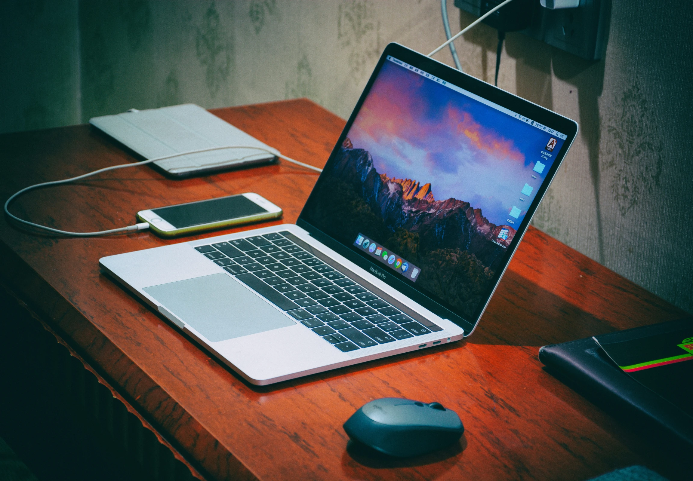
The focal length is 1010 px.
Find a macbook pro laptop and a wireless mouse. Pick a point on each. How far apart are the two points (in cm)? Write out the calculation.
Macbook pro laptop: pixel (370, 231), depth ≈ 95.4 cm
Wireless mouse: pixel (403, 427), depth ≈ 72.3 cm
Difference in the image plane ≈ 14.4 cm
Depth difference = 95.4 − 72.3 = 23.1 cm
Straight-line distance = √(difference in the image plane² + depth difference²) = √(14.4² + 23.1²) = 27.2 cm
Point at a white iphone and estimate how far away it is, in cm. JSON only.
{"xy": [209, 214], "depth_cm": 100.4}
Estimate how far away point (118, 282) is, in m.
0.887
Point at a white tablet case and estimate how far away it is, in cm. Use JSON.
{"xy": [183, 138], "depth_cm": 115.6}
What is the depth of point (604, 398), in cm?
79.6
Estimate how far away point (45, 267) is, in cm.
89.1
